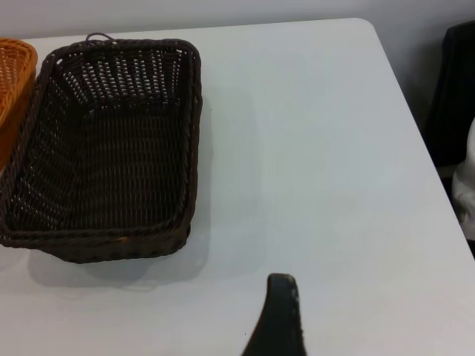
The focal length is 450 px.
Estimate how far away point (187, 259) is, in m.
0.514
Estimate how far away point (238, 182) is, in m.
0.570
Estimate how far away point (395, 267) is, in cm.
50.2
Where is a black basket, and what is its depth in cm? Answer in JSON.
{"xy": [110, 149], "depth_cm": 60.3}
